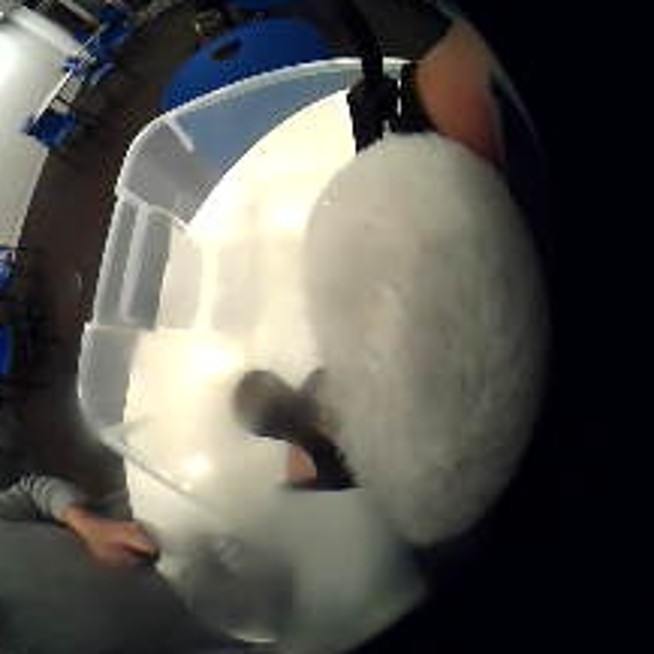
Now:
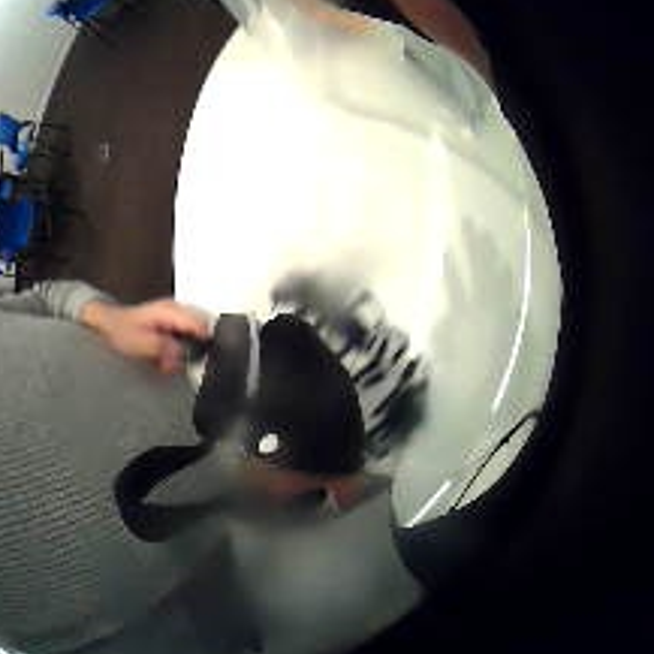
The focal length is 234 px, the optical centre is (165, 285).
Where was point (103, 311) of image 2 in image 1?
[81, 521]
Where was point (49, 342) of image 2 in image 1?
[49, 550]
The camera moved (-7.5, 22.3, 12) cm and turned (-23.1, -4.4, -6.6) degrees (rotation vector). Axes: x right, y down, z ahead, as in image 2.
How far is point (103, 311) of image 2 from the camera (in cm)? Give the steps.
In image 1: (81, 521)
Lens distortion: too large to triangulate
Depth by eye ≈ 30.9 cm
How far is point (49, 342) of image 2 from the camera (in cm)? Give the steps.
In image 1: (49, 550)
Lens distortion: too large to triangulate
Depth by eye ≈ 24.6 cm
